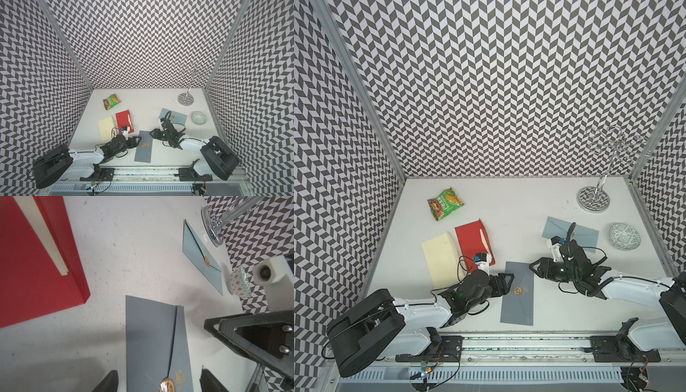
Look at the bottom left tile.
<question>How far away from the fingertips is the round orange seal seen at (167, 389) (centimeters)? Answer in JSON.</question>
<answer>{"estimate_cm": 7.6}</answer>
